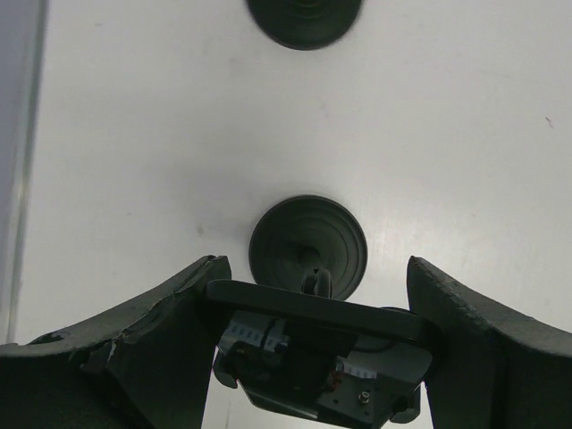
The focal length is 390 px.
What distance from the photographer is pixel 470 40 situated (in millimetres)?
373

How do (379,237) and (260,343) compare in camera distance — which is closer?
(260,343)

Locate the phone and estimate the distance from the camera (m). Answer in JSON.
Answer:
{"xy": [295, 303], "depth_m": 0.101}

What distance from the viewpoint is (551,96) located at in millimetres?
371

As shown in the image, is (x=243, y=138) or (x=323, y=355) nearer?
(x=323, y=355)

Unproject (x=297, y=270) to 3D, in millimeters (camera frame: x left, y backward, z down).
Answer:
(-11, -369, 53)

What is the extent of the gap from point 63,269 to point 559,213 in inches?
19.51

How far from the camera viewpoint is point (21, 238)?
0.388 meters

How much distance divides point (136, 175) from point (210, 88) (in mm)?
109

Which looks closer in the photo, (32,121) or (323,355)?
(323,355)

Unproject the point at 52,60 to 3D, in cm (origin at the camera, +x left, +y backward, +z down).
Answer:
(21.9, -38.4, -14.5)

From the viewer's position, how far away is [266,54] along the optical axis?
379mm

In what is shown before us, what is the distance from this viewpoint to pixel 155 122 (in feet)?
1.255

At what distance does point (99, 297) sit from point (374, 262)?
0.268 meters

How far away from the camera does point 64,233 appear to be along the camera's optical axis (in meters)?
0.387

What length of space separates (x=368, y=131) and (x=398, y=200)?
0.242 feet

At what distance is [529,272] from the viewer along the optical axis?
1.230 feet

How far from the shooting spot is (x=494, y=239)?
37.5cm
